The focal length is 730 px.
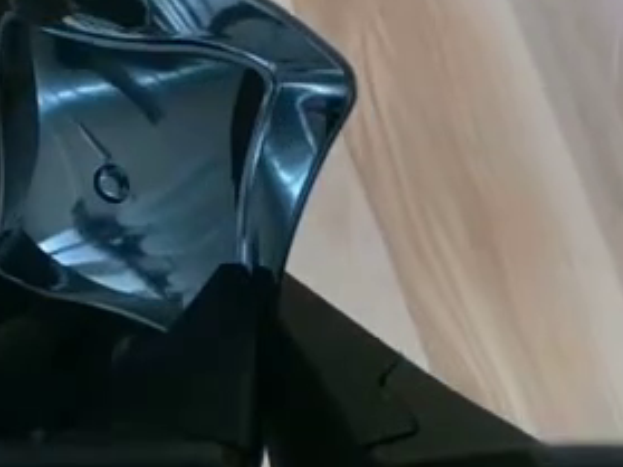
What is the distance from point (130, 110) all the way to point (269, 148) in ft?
0.073

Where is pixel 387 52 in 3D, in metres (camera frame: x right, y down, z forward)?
(0.017, -0.042, 0.169)

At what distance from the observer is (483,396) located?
0.176 m

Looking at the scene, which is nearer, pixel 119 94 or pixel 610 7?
pixel 119 94

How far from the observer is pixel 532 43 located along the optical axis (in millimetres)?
162

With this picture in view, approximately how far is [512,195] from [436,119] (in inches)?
0.91

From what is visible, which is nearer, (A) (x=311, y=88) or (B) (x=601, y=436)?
(A) (x=311, y=88)

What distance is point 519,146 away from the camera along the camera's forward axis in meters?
0.166

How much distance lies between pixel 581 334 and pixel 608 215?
2.6cm

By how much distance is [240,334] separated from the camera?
8.2 cm

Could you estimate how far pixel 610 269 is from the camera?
16.5 centimetres

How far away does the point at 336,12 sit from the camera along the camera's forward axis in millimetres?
171

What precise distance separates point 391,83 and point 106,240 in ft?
0.278

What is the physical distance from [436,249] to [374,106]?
0.117 feet

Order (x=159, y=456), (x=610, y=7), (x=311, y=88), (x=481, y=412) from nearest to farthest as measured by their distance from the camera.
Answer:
(x=159, y=456)
(x=481, y=412)
(x=311, y=88)
(x=610, y=7)

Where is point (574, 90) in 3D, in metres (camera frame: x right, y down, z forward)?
(0.054, -0.030, 0.161)

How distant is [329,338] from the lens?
84mm

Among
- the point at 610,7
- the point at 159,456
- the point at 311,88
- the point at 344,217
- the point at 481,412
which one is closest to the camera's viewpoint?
the point at 159,456

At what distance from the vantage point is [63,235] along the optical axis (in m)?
0.113

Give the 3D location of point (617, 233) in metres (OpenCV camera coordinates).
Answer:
(0.062, -0.001, 0.163)

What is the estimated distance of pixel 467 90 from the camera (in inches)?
6.54

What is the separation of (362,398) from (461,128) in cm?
10.9

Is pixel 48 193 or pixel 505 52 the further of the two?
pixel 505 52
